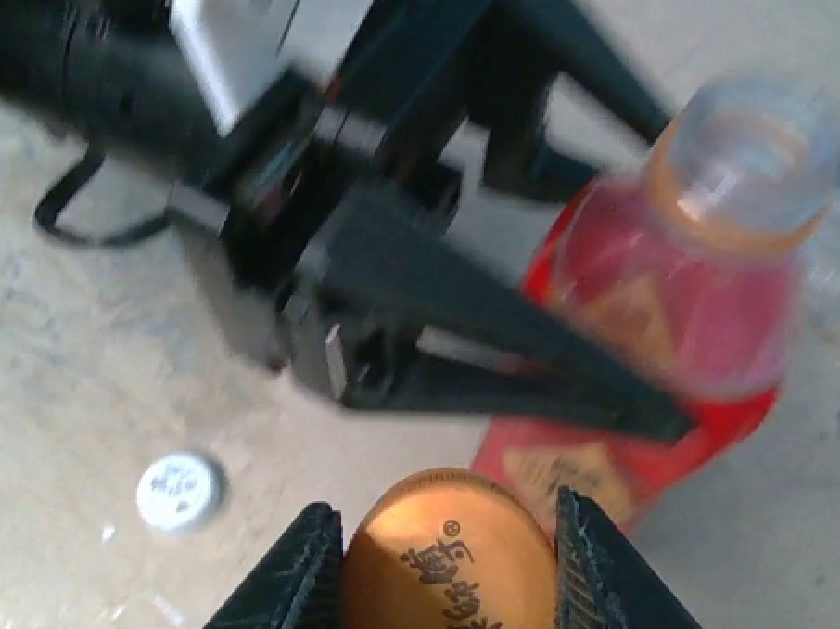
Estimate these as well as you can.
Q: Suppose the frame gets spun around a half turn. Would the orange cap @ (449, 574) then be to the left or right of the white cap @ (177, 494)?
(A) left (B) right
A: (A)
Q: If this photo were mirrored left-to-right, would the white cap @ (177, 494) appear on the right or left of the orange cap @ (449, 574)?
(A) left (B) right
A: (B)
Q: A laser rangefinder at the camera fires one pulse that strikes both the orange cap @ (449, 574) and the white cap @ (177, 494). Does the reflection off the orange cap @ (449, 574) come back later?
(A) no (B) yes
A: (A)
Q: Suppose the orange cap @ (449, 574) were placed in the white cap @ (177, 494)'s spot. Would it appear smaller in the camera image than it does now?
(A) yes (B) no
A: (A)
